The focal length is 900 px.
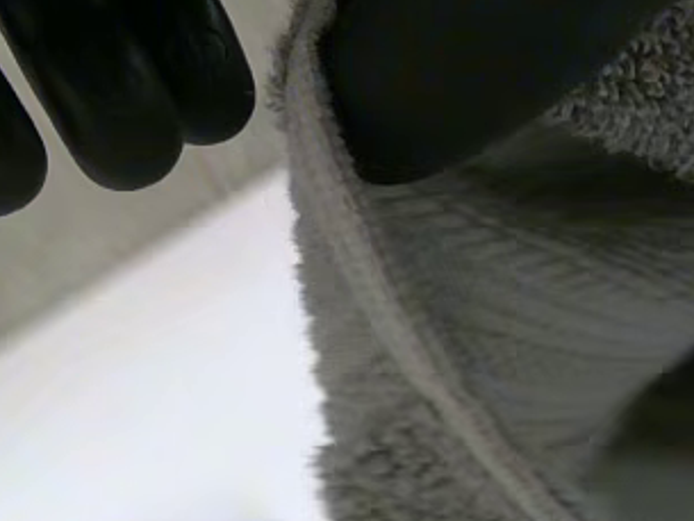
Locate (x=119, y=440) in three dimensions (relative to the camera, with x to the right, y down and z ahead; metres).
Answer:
(-0.108, 0.085, 0.418)

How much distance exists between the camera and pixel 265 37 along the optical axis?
0.717 meters

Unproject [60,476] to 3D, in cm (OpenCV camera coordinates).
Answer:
(-13.3, 10.1, 40.9)

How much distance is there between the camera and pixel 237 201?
0.706m

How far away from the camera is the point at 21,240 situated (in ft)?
2.105

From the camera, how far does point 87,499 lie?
38.0 cm

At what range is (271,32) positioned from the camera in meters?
0.719

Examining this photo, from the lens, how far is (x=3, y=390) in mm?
553

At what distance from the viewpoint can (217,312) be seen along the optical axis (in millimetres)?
506

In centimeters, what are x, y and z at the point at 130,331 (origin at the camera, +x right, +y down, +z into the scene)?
(-13.3, 4.3, 54.2)

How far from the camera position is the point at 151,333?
52.1 centimetres

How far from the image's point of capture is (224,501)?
34.0cm
